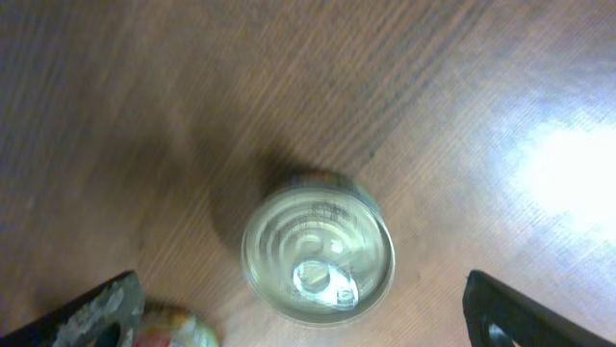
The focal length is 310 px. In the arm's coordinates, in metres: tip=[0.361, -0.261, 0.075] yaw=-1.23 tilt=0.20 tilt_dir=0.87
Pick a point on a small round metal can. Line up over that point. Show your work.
Small round metal can: at (318, 247)
Spot straight below the gripper: (317, 215)
Gap right in the image ≈ 0.001 m
Gap up in the image ≈ -0.017 m
Image right, in the arm's axes = (cos(yaw), sin(yaw)) = (cos(-1.23), sin(-1.23)) = (0.334, -0.942)
Image up, in the arm's axes = (-sin(yaw), cos(yaw)) = (0.942, 0.334)
Move = gap right × image right + gap up × image up = 0.001 × (0.334, -0.942) + (-0.017) × (0.942, 0.334) = (-0.016, -0.007) m
Goal = tip + move = (0.361, -0.261) + (-0.016, -0.007) = (0.345, -0.268) m
Length of the move = √((-0.016)² + (-0.007)²) = 0.017 m
Already lined up (within 0.02 m)? 0.017 < 0.02, so yes
